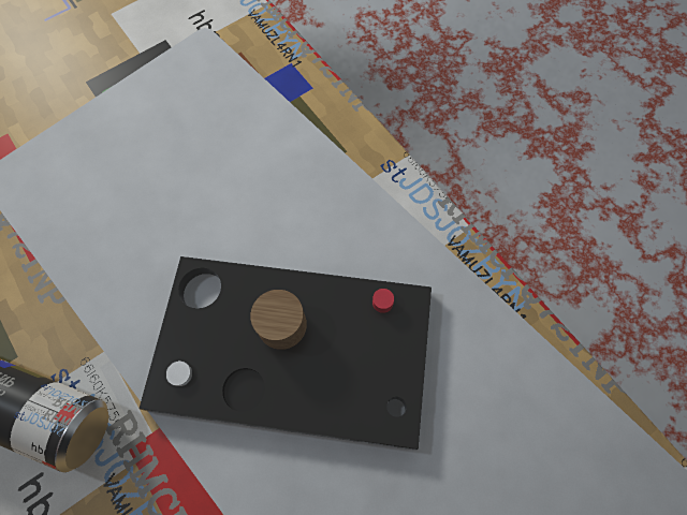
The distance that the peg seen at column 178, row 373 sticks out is 0.6 centimeters.
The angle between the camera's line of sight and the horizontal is 68 deg.
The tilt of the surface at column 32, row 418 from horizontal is 0 deg.
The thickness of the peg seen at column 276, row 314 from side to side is 3.9 centimeters.
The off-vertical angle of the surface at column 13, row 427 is 69 deg.
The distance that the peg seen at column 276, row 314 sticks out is 3.1 centimeters.
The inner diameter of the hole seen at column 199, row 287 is 3.5 centimeters.
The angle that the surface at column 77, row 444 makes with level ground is 90 deg.
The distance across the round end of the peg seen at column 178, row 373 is 1.8 centimeters.
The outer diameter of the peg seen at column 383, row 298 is 1.7 centimeters.
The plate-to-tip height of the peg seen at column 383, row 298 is 1.2 centimeters.
